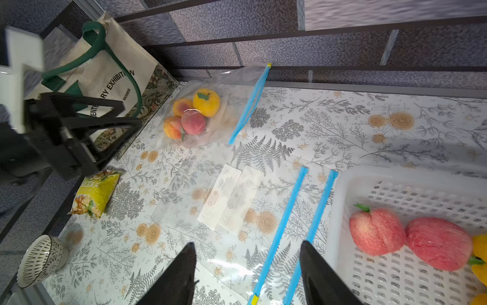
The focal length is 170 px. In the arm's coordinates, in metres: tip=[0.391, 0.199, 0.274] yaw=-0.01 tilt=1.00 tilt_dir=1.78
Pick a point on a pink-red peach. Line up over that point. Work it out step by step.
Pink-red peach: at (378, 232)
Going straight down, the gripper lands at: (292, 253)
Offset right in the image ~ 0.124 m
Offset up in the image ~ 0.024 m
Image right, in the arm's axes = (cos(yaw), sin(yaw)) = (cos(-0.01), sin(-0.01)) = (1.000, -0.010)
Image up, in the arm's axes = (-sin(yaw), cos(yaw)) = (0.010, 1.000)
Move = offset right * image right + offset up * image up = 0.124 * (1.000, -0.010) + 0.024 * (0.010, 1.000) = (0.124, 0.023) m
New position = tip + move = (0.391, 0.199) + (0.124, 0.023) = (0.515, 0.222) m
Length of the move = sqrt(0.124**2 + 0.023**2) = 0.126 m
Lined up to begin with (within 0.02 m)? 0.126 >= 0.02, so no
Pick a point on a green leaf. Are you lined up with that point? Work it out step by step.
Green leaf: at (364, 208)
Going straight down, the gripper lands at: (292, 253)
Offset right in the image ~ 0.118 m
Offset up in the image ~ 0.057 m
Image right, in the arm's axes = (cos(yaw), sin(yaw)) = (cos(-0.01), sin(-0.01)) = (1.000, -0.010)
Image up, in the arm's axes = (-sin(yaw), cos(yaw)) = (0.010, 1.000)
Move = offset right * image right + offset up * image up = 0.118 * (1.000, -0.010) + 0.057 * (0.010, 1.000) = (0.119, 0.056) m
New position = tip + move = (0.391, 0.199) + (0.119, 0.056) = (0.510, 0.255) m
Length of the move = sqrt(0.119**2 + 0.056**2) = 0.132 m
Lined up (within 0.02 m)? 0.132 >= 0.02, so no
